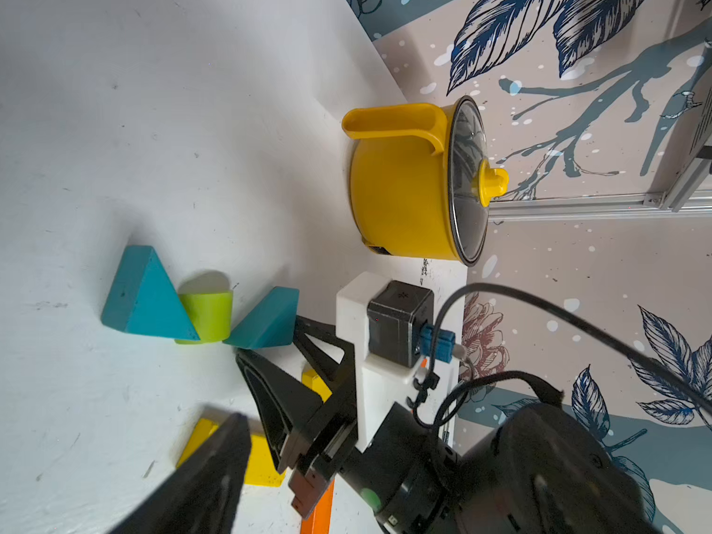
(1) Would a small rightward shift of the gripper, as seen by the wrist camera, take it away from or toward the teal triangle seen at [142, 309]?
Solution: away from
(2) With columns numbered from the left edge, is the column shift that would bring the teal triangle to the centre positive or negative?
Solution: positive
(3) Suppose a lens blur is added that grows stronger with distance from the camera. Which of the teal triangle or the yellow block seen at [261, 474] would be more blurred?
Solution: the yellow block
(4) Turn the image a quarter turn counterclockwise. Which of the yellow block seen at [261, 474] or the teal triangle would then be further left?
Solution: the teal triangle
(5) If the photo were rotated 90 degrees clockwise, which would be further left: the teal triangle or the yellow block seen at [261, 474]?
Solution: the yellow block
